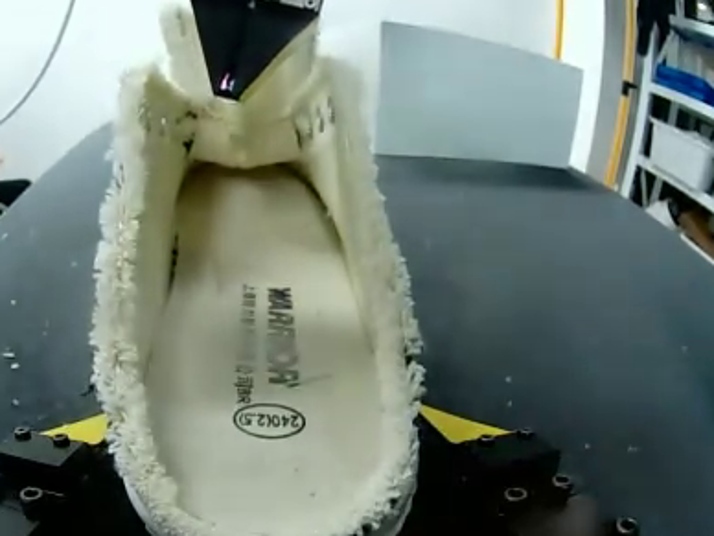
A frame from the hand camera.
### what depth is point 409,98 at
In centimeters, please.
37

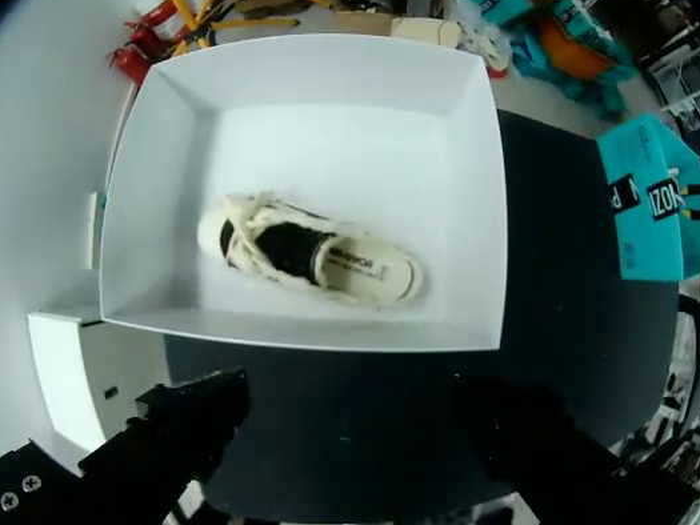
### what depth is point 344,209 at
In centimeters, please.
34

